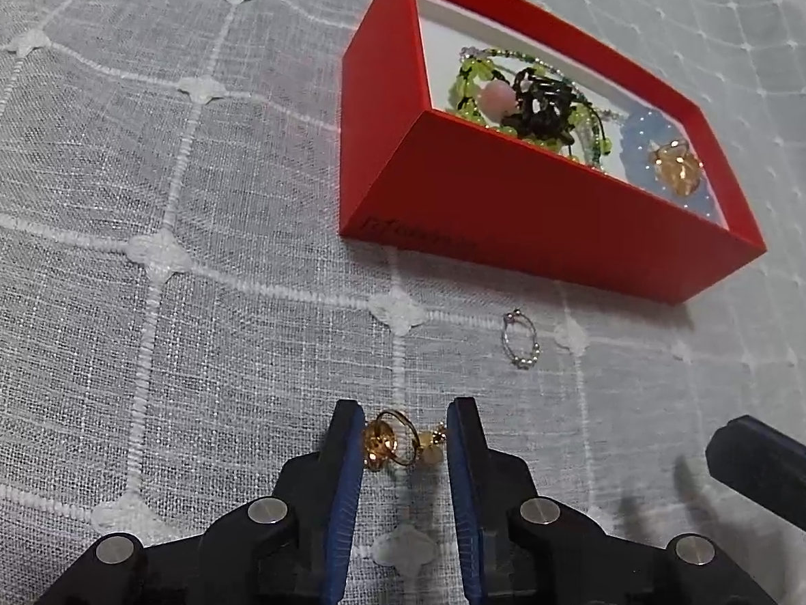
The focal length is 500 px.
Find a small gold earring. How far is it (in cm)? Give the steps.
Location: (379, 438)
Endpoints: (402, 413), (406, 467)
Apparent size = sqrt((406 - 402)**2 + (467 - 413)**2) = 54 px
True size ~ 1.5 cm
Depth = focal length * true size / apparent size = 500 * 1.5 / 54 = 13.9 cm
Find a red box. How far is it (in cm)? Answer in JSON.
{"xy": [420, 173], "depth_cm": 13.2}
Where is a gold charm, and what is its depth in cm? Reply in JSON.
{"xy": [675, 160], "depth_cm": 19.6}
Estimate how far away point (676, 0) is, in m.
0.497
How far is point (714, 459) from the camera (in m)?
0.123
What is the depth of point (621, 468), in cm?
16.3
